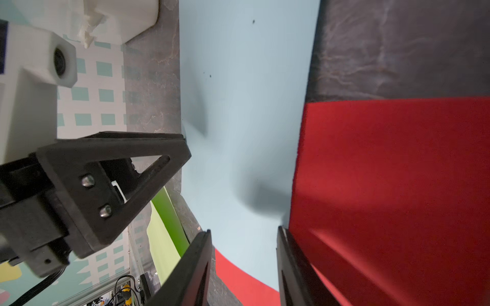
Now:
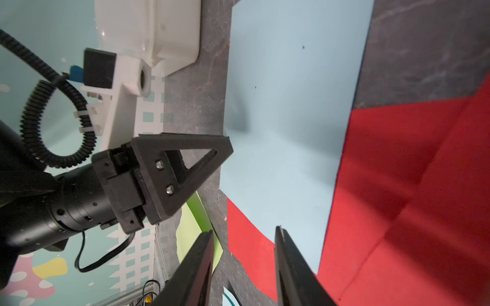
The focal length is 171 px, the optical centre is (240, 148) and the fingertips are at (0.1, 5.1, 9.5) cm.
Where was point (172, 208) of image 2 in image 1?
[111, 235]
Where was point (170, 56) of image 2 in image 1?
[116, 16]
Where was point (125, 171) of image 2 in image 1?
[29, 195]
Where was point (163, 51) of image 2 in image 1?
[102, 6]
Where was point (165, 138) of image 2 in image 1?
[95, 144]
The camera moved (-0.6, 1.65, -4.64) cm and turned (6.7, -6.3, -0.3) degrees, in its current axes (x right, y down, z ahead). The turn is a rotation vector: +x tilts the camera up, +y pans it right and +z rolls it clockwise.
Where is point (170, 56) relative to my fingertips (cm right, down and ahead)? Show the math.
In image 1: (116, 16)
Lens distortion: small
With the camera's turn undone = (116, 16) rotated by (-6.7, 6.3, 0.3) degrees = (151, 52)
Shift in x = 151 - 170 = -19 px
Pixels from centre = 151 - 240 = -89 px
Depth = (focal length × move right - pixels from centre × move ahead) / shift = (171 × (-0.6) - (-89) × (-4.64)) / (-19) = (-102.6 - 412.96) / (-19) = -515.56 / (-19) = 27.1 cm
Right of the camera ≈ -11.2 cm
Down from the camera ≈ -13.5 cm
Offset = (right, down, depth) - fingertips = (-11.2, -13.5, 27.1) - (0.1, 5.1, 9.5) = (-11.3, -18.6, 17.6) cm
Would the fingertips close on that exact spot? no
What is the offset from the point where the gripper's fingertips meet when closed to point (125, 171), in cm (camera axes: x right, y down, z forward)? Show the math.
In image 1: (29, 195)
Lens distortion: small
With the camera's turn undone = (29, 195) rotated by (-6.7, 6.3, 0.3) degrees = (64, 209)
Shift in x = 64 - 125 = -61 px
Pixels from centre = 64 - 240 = -176 px
Depth = (focal length × move right - pixels from centre × move ahead) / shift = (171 × (-0.6) - (-176) × (-4.64)) / (-61) = (-102.6 - 816.64) / (-61) = -919.24 / (-61) = 15.1 cm
Right of the camera = (x - centre x) × depth / focal length = (125 - 240) × 15.1 / 171 = -10.2 cm
Down from the camera = (y - centre y) × depth / focal length = (171 - 148) × 15.1 / 171 = 2.0 cm
Offset = (right, down, depth) - fingertips = (-10.2, 2.0, 15.1) - (0.1, 5.1, 9.5) = (-10.3, -3.1, 5.6) cm
Would the fingertips close on that exact spot? no
